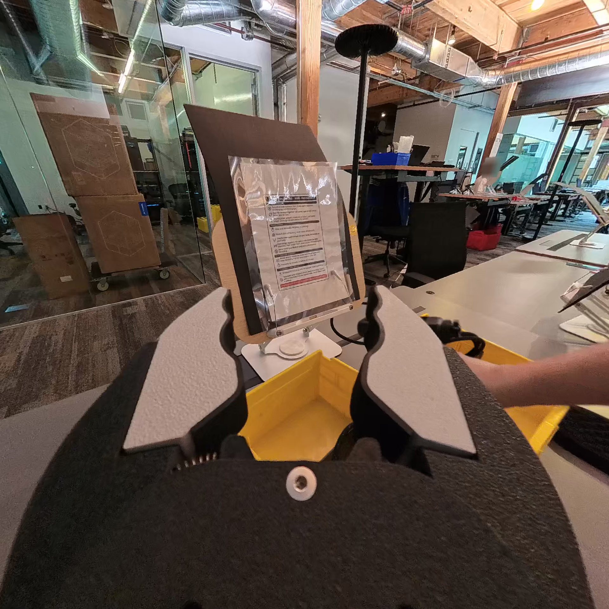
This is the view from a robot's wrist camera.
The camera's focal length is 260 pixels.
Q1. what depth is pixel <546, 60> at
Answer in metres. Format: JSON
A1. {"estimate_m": 4.215}

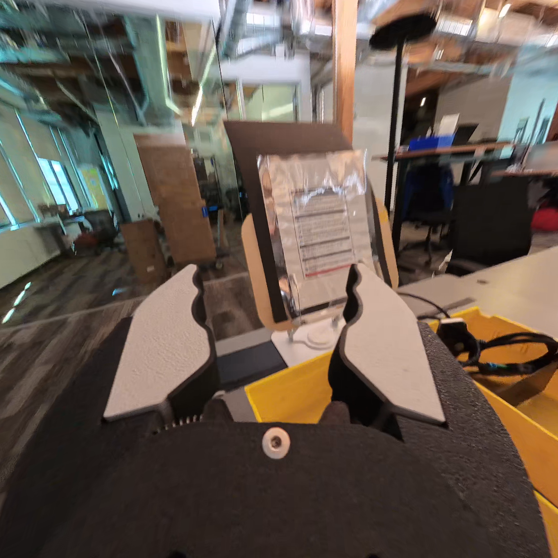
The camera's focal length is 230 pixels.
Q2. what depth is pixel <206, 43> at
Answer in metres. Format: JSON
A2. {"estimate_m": 2.335}

